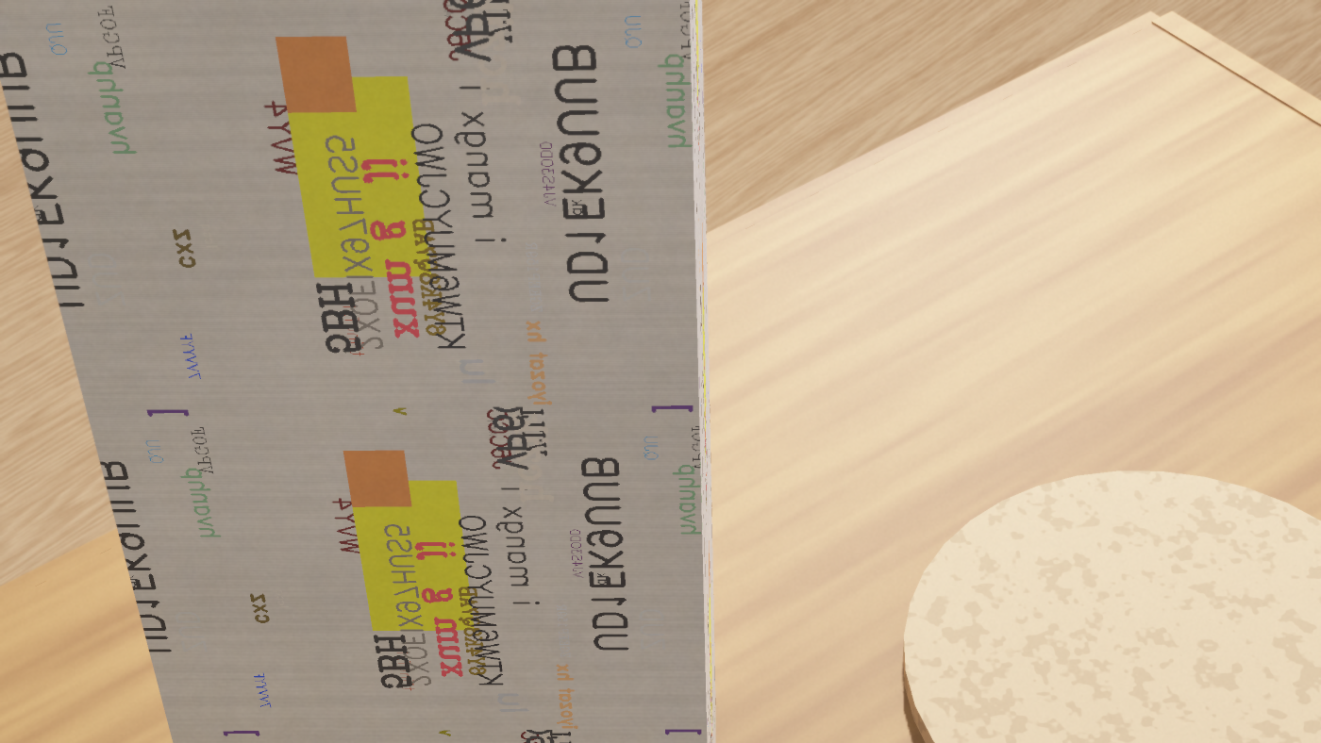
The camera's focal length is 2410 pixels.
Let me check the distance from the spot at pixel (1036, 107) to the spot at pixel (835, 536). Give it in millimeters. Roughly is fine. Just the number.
140

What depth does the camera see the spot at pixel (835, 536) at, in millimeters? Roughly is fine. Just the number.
439

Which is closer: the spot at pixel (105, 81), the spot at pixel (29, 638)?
spot at pixel (105, 81)

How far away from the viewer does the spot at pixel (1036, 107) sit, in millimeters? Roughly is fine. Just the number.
534

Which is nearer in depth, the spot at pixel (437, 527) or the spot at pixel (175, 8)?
spot at pixel (175, 8)

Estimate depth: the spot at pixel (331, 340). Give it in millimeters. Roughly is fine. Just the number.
264

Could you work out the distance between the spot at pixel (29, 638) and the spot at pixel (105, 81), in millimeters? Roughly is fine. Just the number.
208

